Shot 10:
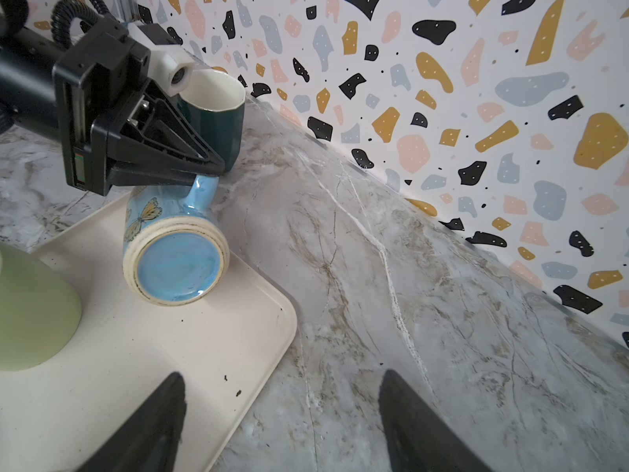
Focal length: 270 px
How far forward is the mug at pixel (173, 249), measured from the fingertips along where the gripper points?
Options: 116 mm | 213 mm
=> 116 mm
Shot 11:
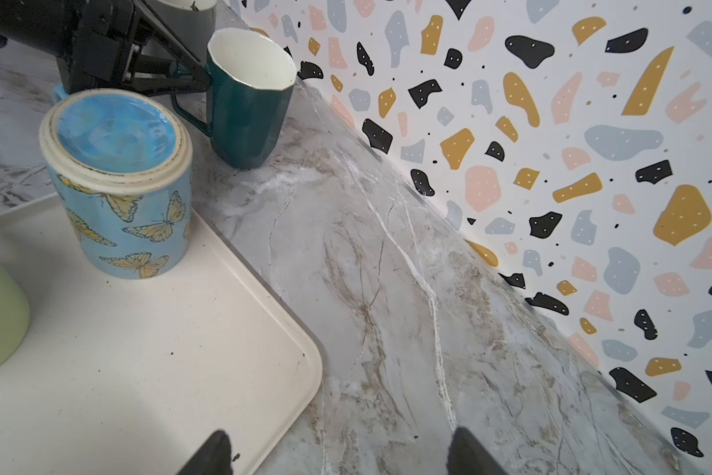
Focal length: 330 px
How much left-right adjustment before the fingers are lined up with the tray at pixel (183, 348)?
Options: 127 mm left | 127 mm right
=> 127 mm left
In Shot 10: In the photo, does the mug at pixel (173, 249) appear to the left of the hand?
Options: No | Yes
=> Yes
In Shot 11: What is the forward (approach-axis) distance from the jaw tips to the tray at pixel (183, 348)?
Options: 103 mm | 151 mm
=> 151 mm
